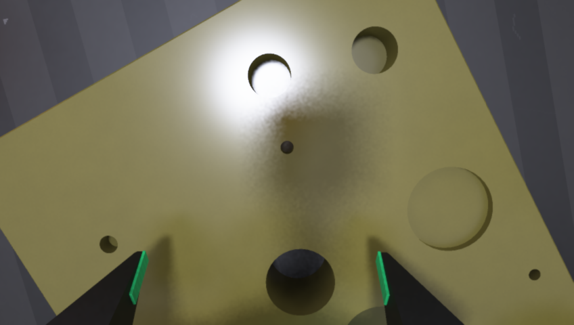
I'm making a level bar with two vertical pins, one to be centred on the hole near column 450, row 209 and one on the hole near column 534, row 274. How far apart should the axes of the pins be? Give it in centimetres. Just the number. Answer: 3.8
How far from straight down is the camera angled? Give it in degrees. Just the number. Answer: 7
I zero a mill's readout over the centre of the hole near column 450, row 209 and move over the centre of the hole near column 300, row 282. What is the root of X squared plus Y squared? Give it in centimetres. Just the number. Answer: 5.7
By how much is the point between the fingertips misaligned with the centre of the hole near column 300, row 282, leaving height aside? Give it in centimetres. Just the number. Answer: 2.1
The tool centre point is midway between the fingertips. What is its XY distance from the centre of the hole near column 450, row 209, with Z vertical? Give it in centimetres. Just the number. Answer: 6.3
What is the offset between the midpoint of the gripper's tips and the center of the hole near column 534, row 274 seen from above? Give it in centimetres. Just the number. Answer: 9.4
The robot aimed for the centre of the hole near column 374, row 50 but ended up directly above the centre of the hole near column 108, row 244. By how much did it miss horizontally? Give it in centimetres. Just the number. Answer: 11.0
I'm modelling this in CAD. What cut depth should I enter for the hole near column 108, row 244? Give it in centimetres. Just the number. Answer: 0.7
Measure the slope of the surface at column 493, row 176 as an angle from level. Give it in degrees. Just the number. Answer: 0
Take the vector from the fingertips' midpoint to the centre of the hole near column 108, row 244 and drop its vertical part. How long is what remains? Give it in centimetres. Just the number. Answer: 5.4
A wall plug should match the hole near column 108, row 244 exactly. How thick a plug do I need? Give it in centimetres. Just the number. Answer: 0.6
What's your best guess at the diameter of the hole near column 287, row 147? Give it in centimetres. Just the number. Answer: 0.4
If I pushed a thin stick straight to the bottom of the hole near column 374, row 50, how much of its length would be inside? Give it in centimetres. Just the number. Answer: 1.6
